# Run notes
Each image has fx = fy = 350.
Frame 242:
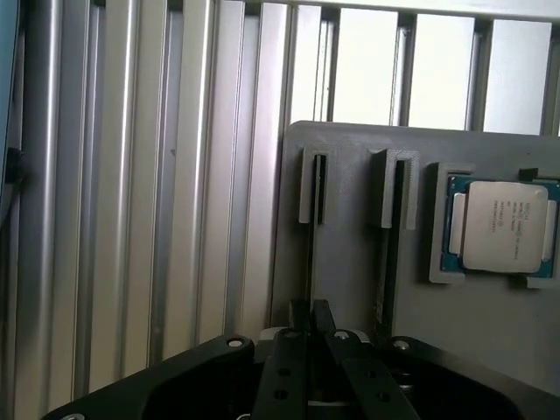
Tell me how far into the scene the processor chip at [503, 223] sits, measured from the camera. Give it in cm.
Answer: Close to 15.8 cm.
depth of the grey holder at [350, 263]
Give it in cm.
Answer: Maybe 17.4 cm.
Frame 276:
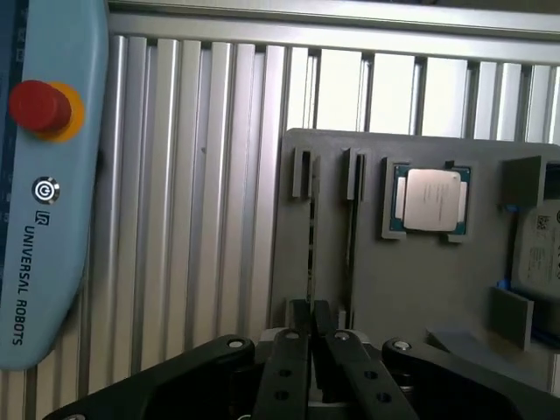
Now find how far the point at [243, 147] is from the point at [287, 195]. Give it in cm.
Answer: approx 5.0 cm
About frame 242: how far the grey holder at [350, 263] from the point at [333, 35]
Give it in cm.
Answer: Around 12.0 cm, point to point.
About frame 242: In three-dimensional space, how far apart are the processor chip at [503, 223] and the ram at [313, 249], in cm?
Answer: Somewhere around 8.9 cm.
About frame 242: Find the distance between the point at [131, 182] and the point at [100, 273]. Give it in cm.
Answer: About 5.1 cm, straight-line.
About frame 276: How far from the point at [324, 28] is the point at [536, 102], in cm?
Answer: Best guess: 16.9 cm.
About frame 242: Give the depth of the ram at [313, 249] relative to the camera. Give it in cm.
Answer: Around 15.7 cm.
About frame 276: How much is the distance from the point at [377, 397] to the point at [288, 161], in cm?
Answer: Looks like 19.5 cm.
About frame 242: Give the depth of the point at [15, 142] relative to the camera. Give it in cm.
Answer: I'd estimate 17.8 cm.
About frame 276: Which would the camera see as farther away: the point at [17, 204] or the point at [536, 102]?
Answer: The point at [536, 102] is deeper.
